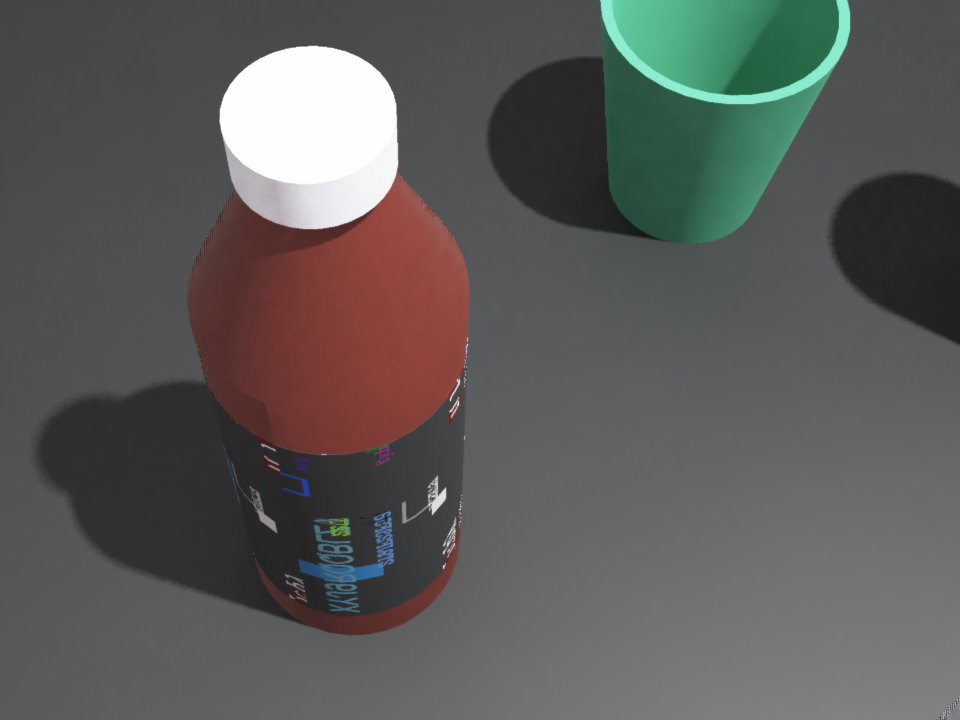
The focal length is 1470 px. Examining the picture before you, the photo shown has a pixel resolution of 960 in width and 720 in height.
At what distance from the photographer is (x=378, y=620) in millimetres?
387

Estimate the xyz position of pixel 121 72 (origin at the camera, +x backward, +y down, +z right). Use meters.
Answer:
(-0.490, -0.096, -0.120)

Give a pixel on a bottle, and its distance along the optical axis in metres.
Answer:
(334, 346), 0.275 metres

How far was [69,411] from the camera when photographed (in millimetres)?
426

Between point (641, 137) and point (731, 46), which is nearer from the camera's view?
point (641, 137)

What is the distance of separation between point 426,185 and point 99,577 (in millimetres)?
160

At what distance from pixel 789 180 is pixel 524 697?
193mm

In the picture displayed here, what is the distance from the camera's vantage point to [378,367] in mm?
281

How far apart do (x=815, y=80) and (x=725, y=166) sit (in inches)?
1.48

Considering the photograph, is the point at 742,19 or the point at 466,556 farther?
the point at 742,19

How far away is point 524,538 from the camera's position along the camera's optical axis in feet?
1.345

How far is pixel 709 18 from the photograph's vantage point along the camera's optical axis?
0.446 m

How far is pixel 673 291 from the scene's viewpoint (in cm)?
45.2

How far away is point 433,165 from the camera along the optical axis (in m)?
0.474

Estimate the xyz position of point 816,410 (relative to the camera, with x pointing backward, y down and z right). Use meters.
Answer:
(-0.433, 0.015, 0.099)

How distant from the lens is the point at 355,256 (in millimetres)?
266

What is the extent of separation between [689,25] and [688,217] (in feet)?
0.193

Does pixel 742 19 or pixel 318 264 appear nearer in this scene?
pixel 318 264
